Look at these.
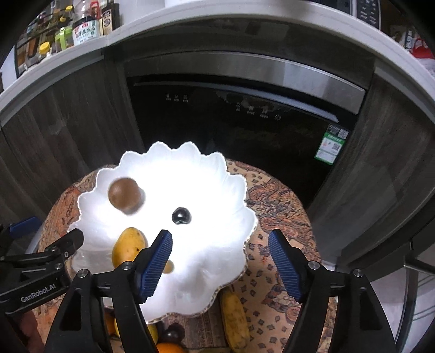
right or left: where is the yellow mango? Left.
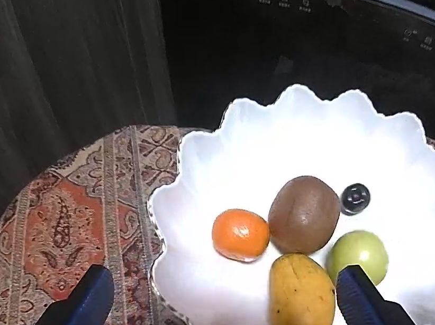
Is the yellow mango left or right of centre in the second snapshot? Right.
